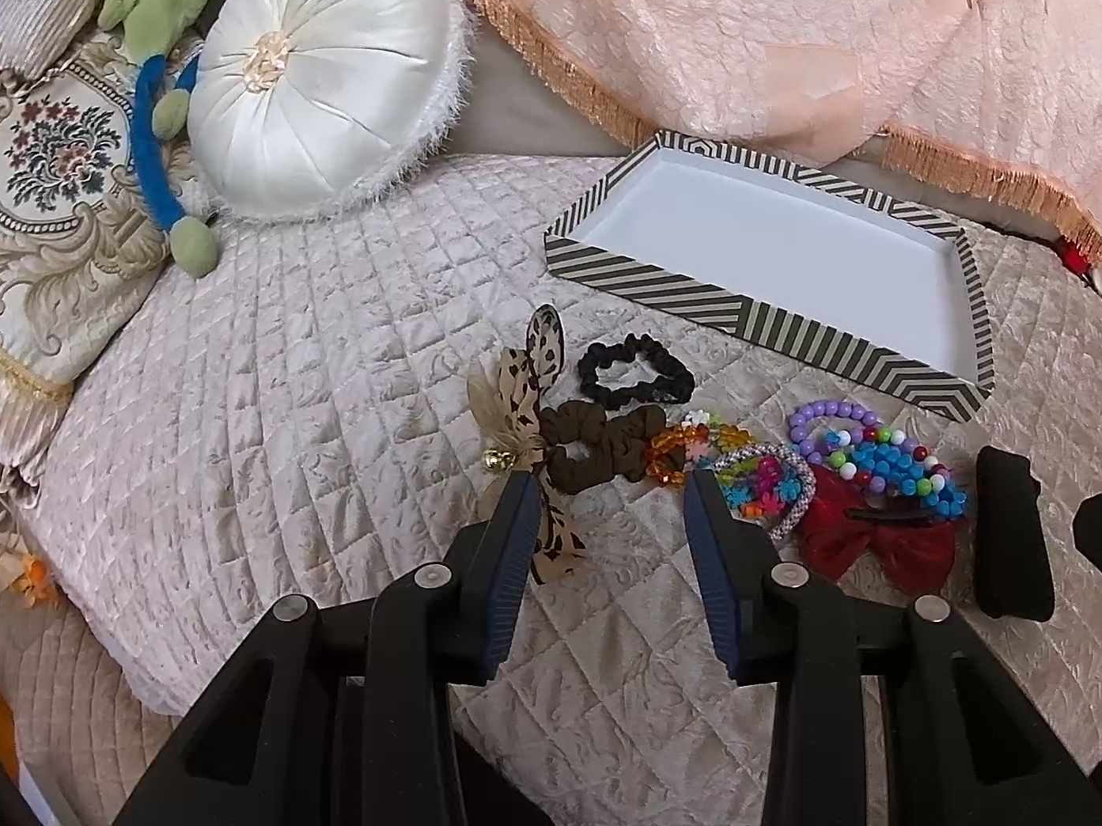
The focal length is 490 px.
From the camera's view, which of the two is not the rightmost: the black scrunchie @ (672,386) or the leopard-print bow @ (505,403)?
the leopard-print bow
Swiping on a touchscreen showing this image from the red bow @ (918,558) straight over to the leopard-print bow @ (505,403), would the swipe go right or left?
left
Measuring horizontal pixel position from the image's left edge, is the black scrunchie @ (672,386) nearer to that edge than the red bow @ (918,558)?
yes
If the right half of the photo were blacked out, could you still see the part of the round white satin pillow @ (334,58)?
yes
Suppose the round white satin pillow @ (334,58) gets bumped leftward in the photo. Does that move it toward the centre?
no
